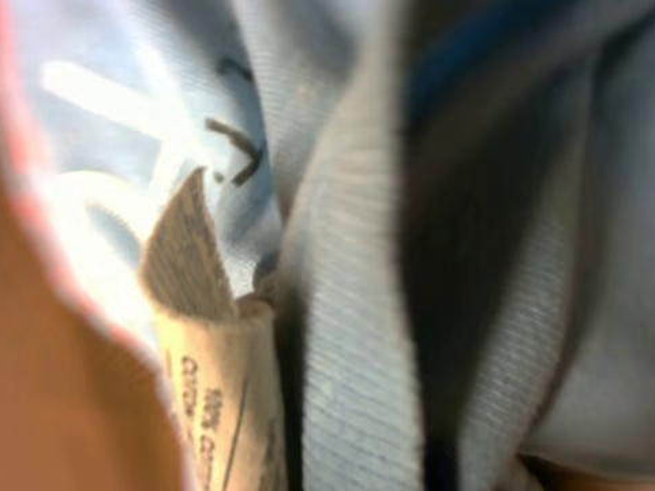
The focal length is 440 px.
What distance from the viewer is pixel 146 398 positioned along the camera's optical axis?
0.31 m

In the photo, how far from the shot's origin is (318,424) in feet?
0.22

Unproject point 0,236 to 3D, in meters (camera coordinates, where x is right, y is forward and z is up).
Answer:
(-0.410, 0.565, 0.011)

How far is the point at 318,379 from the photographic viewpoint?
6.8 centimetres

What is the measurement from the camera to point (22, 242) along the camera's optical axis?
0.48 metres

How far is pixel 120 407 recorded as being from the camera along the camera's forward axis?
1.231 feet

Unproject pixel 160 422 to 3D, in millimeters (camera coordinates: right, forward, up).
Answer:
(-113, 304, -120)

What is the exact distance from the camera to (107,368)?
36.6cm

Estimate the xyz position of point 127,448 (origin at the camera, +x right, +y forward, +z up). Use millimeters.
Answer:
(-179, 402, -182)

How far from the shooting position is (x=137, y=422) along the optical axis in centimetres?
34.8

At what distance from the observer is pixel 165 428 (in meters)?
0.30

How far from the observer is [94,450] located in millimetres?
534
